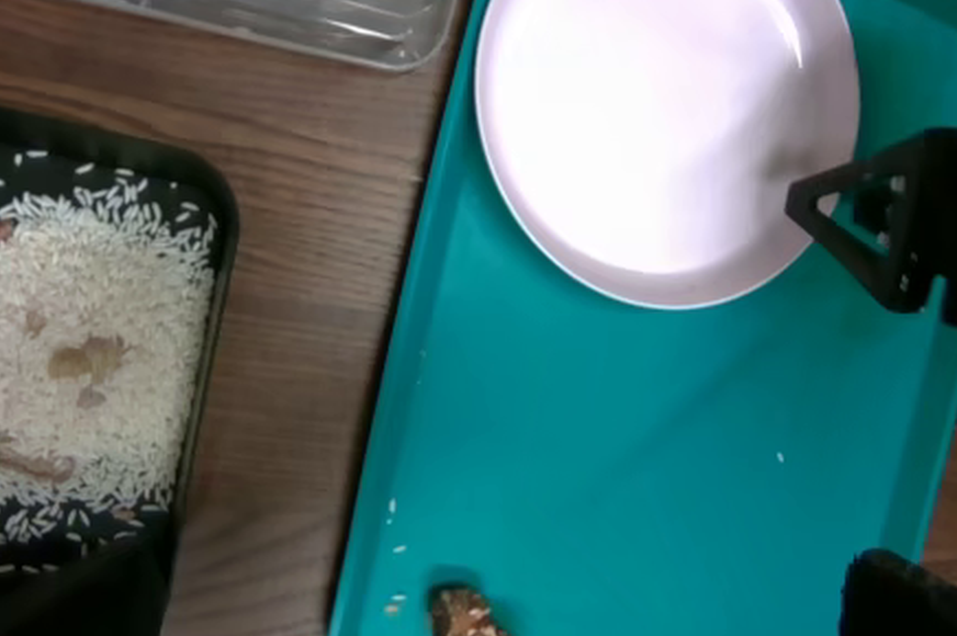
Operator: Looking at this frame, how far are the fingertips from the white bowl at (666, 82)?
A. 0.406 m
B. 0.282 m
Robot: B
